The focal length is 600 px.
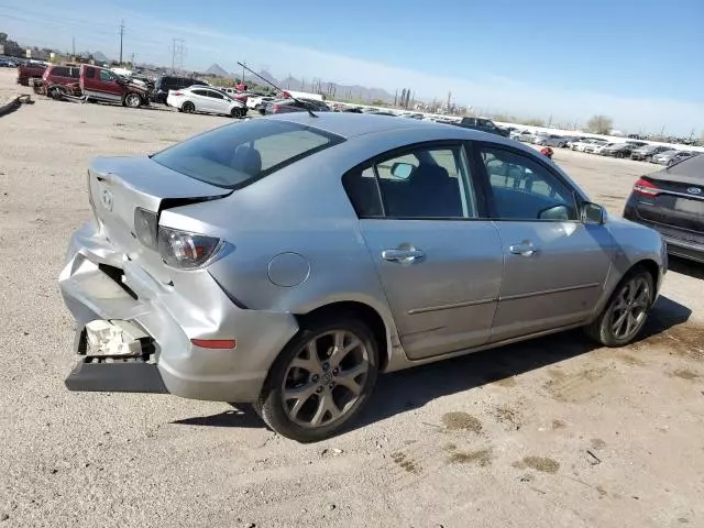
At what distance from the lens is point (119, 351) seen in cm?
302

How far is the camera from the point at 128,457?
113 inches

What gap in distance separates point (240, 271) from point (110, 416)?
123 centimetres

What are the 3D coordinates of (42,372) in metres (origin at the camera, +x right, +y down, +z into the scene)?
(-1.81, 0.63, 3.50)

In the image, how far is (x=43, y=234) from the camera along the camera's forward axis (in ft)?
20.3

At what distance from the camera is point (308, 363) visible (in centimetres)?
304

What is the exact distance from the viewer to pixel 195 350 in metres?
2.70

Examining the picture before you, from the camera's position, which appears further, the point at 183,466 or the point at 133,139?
the point at 133,139

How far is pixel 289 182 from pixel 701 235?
5909mm

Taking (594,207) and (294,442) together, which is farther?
(594,207)

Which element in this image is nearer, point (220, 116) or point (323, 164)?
point (323, 164)

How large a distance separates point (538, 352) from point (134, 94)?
33.4 meters

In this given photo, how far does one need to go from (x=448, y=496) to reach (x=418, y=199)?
1605 mm

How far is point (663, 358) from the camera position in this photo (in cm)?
491

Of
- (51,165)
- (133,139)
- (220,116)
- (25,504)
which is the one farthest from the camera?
(220,116)

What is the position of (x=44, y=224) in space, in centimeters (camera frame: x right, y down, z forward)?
(-337, -43, 657)

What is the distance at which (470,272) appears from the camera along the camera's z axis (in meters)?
3.50

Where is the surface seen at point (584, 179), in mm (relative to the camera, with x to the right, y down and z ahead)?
(8800, -3183, 22672)

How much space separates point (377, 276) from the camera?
310 cm

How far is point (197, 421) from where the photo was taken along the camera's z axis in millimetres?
3250

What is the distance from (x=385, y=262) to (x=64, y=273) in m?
1.92

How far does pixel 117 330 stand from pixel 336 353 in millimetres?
1129

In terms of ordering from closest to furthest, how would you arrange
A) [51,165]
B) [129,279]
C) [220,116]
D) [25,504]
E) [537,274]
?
[25,504] → [129,279] → [537,274] → [51,165] → [220,116]
